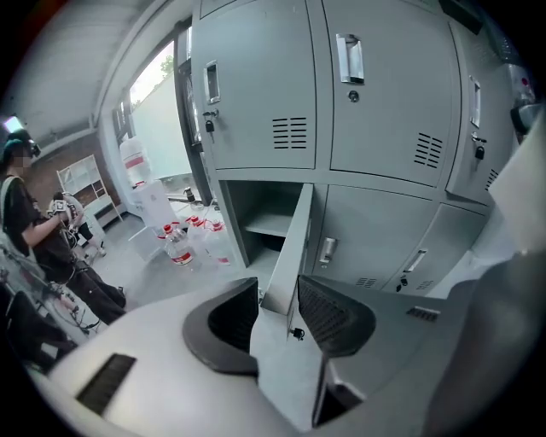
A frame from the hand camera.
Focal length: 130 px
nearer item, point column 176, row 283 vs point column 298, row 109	Point column 298, row 109.
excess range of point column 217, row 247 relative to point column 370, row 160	729 mm.
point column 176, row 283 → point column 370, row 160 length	1576 mm.
